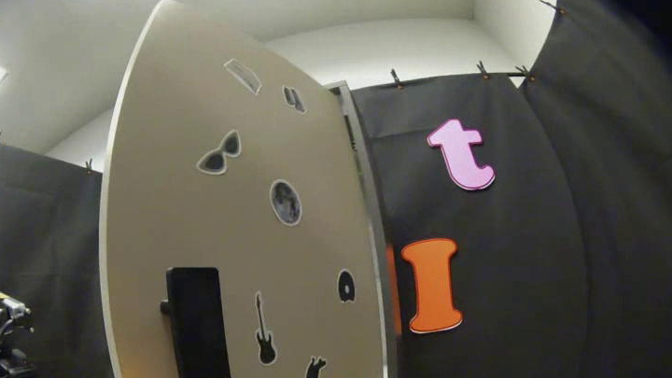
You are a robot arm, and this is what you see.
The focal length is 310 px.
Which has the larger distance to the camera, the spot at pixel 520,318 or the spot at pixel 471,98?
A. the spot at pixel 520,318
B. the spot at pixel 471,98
B
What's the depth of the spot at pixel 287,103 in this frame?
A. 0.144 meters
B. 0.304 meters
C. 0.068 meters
B
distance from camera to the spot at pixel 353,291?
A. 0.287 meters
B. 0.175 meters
A
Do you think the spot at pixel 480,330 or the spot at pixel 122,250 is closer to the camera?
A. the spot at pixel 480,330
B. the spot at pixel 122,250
B
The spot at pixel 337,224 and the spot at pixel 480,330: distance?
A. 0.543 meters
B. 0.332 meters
A
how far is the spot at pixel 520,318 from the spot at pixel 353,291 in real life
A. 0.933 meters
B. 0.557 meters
B
